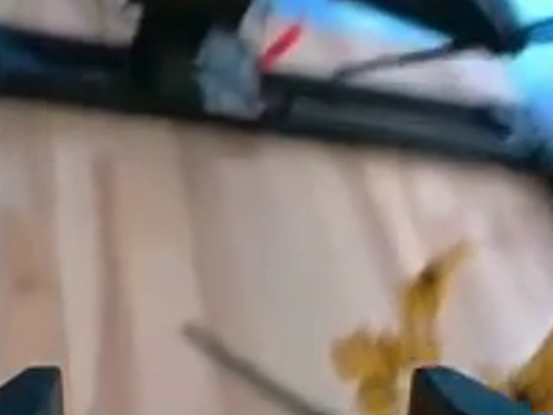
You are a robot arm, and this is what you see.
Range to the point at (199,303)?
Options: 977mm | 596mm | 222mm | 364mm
596mm

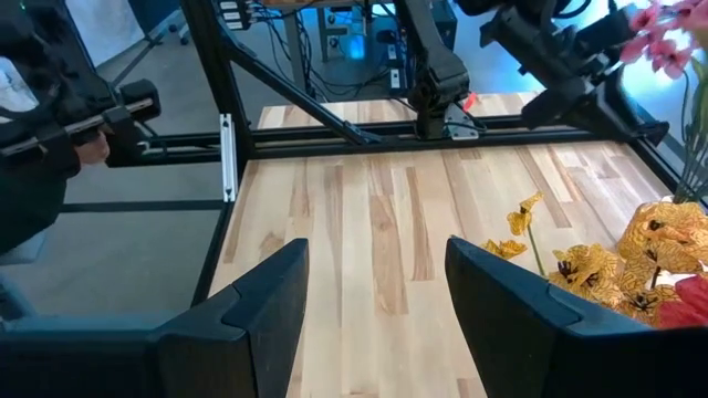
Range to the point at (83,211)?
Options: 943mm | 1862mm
1862mm

